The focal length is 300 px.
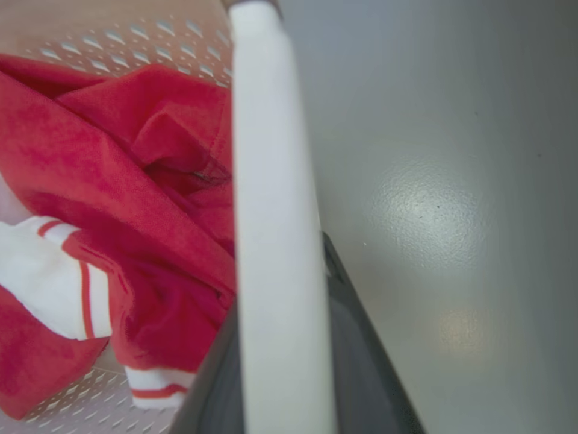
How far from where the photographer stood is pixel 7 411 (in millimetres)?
163

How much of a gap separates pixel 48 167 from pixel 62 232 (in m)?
0.03

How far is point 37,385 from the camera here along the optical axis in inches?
6.61

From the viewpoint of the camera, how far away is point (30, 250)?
0.419 ft

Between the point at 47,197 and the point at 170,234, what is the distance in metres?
0.06

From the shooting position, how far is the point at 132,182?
129 millimetres

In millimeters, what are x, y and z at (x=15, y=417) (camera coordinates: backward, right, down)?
(-166, -167, 122)

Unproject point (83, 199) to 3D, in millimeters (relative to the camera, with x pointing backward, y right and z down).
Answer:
(-130, -93, -8)

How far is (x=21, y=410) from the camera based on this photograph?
0.17 meters

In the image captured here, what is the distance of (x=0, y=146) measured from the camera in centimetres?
12.5

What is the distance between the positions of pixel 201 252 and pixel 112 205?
45 mm

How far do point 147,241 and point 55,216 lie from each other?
0.160ft

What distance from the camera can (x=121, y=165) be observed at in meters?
0.13

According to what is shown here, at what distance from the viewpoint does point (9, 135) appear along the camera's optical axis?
0.408 ft

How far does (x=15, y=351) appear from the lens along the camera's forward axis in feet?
0.54

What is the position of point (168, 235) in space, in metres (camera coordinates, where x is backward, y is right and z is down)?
(-0.132, -0.055, 0.008)

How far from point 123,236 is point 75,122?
54 mm
